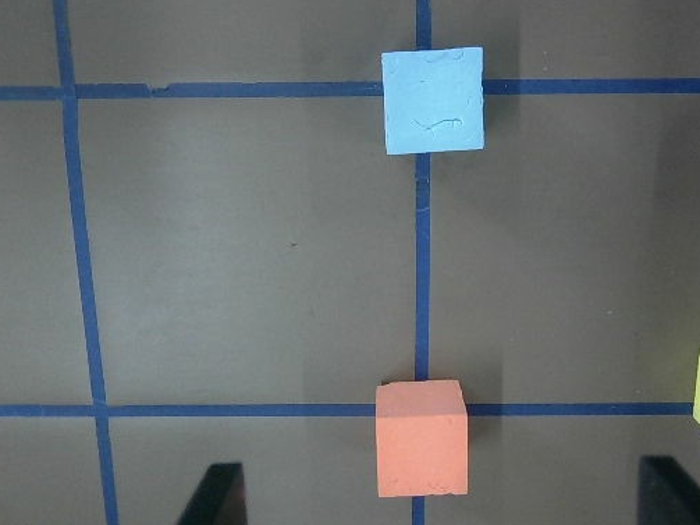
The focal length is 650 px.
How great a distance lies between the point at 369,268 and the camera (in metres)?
0.472

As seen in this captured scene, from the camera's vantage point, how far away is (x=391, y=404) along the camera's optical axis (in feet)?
1.492

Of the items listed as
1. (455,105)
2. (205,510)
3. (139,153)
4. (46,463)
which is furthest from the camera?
(46,463)

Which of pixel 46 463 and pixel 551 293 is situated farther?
pixel 46 463

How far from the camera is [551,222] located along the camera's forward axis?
0.455 meters

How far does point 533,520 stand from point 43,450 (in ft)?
1.276

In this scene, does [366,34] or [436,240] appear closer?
[366,34]

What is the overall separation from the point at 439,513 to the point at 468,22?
1.216ft

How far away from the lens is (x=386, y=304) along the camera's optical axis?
47.8 cm

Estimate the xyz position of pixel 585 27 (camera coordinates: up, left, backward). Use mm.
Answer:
(158, -158, -421)

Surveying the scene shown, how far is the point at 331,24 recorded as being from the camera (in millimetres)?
433

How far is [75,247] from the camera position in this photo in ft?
1.584

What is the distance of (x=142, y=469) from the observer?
0.524 meters

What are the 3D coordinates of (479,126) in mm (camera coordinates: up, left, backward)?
(82, -78, -385)

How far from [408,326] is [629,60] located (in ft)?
0.794

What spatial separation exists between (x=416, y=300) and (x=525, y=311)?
3.17 inches

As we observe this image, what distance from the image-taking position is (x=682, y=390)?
47.9cm

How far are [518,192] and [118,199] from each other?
285mm

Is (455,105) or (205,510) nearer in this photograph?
(205,510)

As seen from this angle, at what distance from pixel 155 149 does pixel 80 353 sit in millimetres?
167

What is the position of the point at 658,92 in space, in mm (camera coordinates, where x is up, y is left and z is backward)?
(116, -211, -428)

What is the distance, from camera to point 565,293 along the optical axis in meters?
0.467

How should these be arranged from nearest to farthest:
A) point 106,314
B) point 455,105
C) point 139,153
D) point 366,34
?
1. point 455,105
2. point 366,34
3. point 139,153
4. point 106,314
